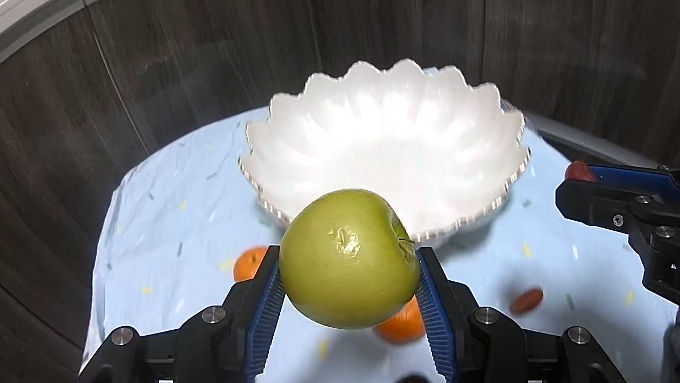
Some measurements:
After rotating the image 180 degrees, would the green apple be shown lower than the orange located at (404, 328)?
[1] no
[2] yes
2
If a depth image from this camera shows near things brighter, would the orange located at (404, 328) appear darker than the green apple?
[1] no
[2] yes
2
For an observer way out past the orange located at (404, 328) and the green apple, facing the camera, which would be the background object, the green apple or the orange located at (404, 328)?
[1] the orange
[2] the green apple
2
